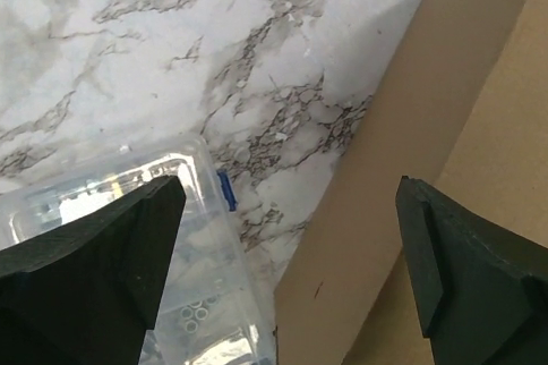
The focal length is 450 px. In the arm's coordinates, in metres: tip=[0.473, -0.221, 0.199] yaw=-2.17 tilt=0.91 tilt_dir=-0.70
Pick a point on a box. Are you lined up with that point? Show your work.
Box: pixel (210, 347)
Where the gripper would land if lowered vertically: (266, 166)
Error right in the image ~ -0.040 m
Error up in the image ~ -0.129 m
Image right, in the arm's axes = (cos(yaw), sin(yaw)) = (cos(-2.17), sin(-2.17)) = (-0.564, -0.826)
Image up, in the arm's axes = (-sin(yaw), cos(yaw)) = (0.826, -0.564)
Move = error right * image right + error up * image up = -0.040 * (-0.564, -0.826) + (-0.129) * (0.826, -0.564) = (-0.084, 0.106) m
New position = tip + move = (0.473, -0.221) + (-0.084, 0.106) = (0.389, -0.115) m
Distance to move = sqrt((-0.084)**2 + 0.106**2) = 0.135 m
Lined up (within 0.02 m)? 0.135 >= 0.02, so no
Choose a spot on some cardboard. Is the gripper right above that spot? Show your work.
Cardboard: pixel (522, 84)
Where the gripper would land if lowered vertically: (266, 166)
Error right in the image ~ 0.080 m
Error up in the image ~ 0.035 m
Image right, in the arm's axes = (cos(yaw), sin(yaw)) = (cos(-2.17), sin(-2.17)) = (-0.564, -0.826)
Image up, in the arm's axes = (-sin(yaw), cos(yaw)) = (0.826, -0.564)
Move = error right * image right + error up * image up = 0.080 * (-0.564, -0.826) + 0.035 * (0.826, -0.564) = (-0.016, -0.086) m
New position = tip + move = (0.473, -0.221) + (-0.016, -0.086) = (0.457, -0.307) m
Distance to move = sqrt((-0.016)**2 + (-0.086)**2) = 0.087 m
Lined up (within 0.02 m)? 0.087 >= 0.02, so no
